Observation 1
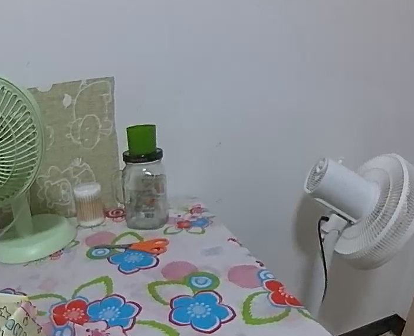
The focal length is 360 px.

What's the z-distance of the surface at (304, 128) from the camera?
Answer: 881 mm
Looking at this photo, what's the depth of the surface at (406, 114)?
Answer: 981 mm
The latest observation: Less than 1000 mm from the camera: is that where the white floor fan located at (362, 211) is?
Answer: Yes
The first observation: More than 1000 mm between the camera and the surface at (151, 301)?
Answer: No
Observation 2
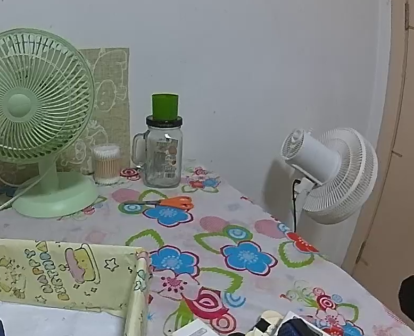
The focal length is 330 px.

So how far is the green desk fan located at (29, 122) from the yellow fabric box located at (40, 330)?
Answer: 289 mm
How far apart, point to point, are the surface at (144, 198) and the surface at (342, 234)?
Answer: 1123 mm
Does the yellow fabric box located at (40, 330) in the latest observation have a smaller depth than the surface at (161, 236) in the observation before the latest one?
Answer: Yes
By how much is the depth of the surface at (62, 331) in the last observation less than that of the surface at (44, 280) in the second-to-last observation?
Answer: 206 mm
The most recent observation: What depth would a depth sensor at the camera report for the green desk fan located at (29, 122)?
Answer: 417 mm
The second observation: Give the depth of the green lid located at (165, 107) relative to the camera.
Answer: 618 mm
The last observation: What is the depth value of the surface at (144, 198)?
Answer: 613 mm
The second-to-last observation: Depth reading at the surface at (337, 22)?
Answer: 832 mm
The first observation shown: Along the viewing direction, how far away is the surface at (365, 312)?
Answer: 1201 mm
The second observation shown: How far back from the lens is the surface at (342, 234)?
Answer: 1411 mm
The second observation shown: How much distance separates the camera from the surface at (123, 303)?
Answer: 311 mm
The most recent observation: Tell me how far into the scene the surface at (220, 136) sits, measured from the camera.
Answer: 878 mm
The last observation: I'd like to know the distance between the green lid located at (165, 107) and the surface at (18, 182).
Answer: 358 mm
